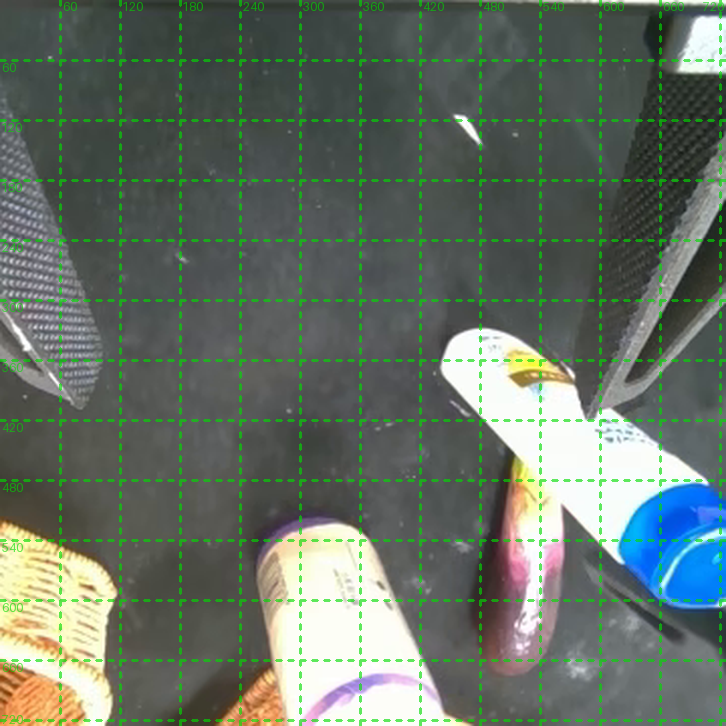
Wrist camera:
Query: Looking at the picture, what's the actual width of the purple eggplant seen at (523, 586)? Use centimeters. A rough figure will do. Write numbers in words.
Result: Five centimetres.
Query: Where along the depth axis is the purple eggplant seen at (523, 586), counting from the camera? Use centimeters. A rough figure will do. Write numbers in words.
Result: Thirty-eight centimetres.
